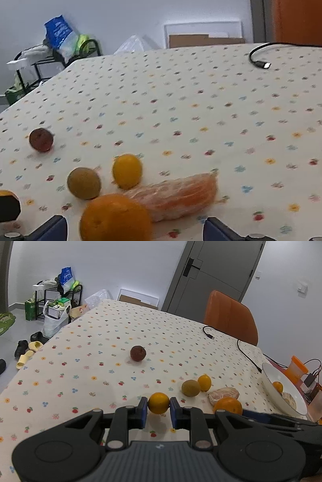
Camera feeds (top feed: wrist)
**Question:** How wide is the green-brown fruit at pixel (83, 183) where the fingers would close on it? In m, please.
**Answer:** roughly 0.027 m

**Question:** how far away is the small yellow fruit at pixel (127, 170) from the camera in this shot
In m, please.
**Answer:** roughly 0.222 m

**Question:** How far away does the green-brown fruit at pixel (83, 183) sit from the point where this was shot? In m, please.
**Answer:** roughly 0.217 m

